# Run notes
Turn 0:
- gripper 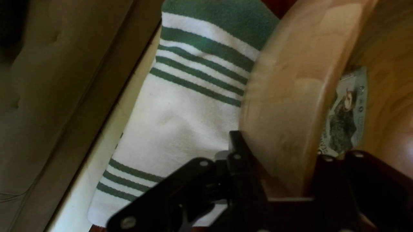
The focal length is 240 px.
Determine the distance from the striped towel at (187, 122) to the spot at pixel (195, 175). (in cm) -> 10.1 centimetres
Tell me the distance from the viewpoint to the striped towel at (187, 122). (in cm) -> 21.0 centimetres
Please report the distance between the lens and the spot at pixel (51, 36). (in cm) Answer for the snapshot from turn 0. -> 49.0 centimetres
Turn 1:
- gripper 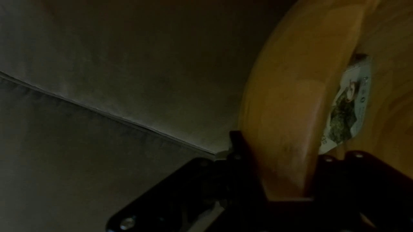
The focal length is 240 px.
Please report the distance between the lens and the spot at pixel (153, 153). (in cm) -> 40.7 centimetres
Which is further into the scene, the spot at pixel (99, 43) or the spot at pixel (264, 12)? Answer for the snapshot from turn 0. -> the spot at pixel (99, 43)
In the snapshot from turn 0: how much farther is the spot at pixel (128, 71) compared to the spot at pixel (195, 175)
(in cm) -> 43.2 centimetres
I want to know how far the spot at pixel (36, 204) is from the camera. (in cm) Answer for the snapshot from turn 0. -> 54.2 centimetres
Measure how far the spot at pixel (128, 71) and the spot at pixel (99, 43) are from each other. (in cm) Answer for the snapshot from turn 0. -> 8.5 centimetres
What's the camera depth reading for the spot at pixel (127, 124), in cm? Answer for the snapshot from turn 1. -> 38.0 centimetres
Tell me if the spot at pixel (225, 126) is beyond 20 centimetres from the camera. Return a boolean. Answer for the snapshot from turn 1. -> true
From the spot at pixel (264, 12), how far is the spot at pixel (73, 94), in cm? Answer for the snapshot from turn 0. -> 43.8 centimetres
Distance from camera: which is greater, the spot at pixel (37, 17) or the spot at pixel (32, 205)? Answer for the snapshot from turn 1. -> the spot at pixel (32, 205)
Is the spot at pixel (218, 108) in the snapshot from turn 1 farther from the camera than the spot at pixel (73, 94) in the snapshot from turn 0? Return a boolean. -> false
